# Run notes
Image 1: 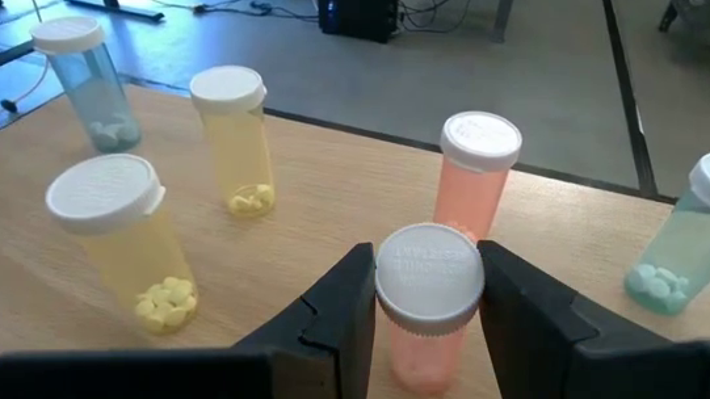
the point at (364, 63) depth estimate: 7.8 feet
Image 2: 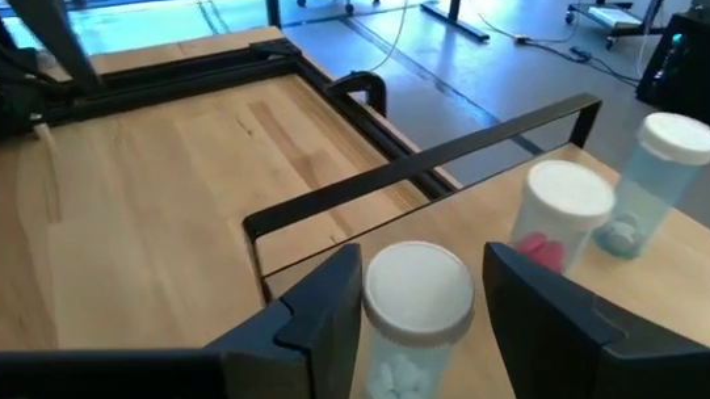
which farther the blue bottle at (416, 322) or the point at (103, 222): the point at (103, 222)
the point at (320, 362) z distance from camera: 0.2 feet
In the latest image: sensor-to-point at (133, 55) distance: 2.1 feet
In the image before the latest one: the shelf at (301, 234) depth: 0.6 feet
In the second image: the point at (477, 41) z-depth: 9.4 feet
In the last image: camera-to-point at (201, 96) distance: 1.9 feet
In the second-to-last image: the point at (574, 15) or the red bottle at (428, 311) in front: the red bottle at (428, 311)
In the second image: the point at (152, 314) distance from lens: 1.1 feet
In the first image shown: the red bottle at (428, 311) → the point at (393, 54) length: 8.4 feet
